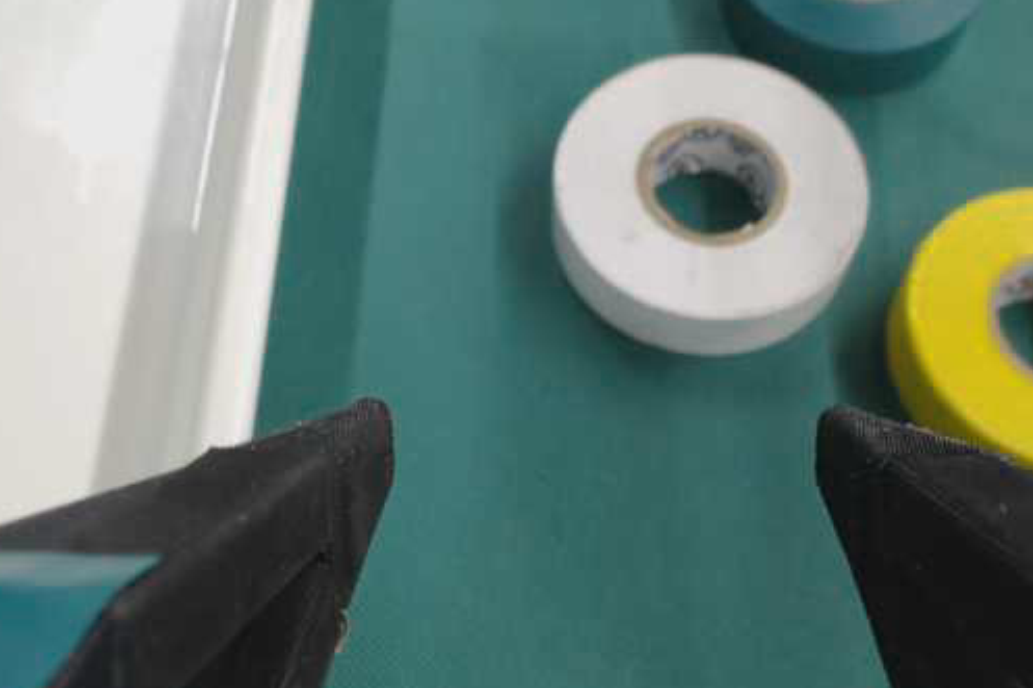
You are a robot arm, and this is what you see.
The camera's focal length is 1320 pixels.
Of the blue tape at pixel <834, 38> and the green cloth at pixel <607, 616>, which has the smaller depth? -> The nearer one is the green cloth.
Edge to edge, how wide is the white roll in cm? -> Roughly 7.1cm.
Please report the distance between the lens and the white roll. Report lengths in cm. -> It's roughly 29.1cm from the lens.
